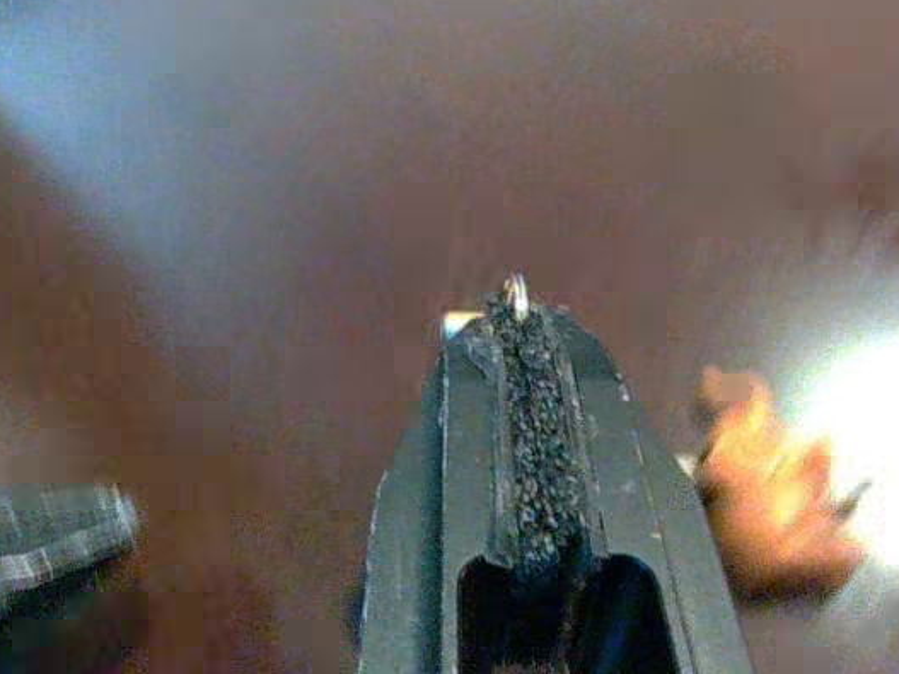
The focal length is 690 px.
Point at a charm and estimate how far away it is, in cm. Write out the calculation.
Location: (771, 483)
Opposite edges: (736, 374), (808, 598)
Size in pixels = √((808 − 736)² + (598 − 374)²) = 235 px
Physical size ≈ 4.1 cm
Distance from the camera = focal length × physical size ÷ size in pixels = 690 × 4.1 ÷ 235 = 12.0 cm
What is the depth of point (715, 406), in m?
0.13
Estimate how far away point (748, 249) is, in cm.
15.8
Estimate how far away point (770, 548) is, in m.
0.11
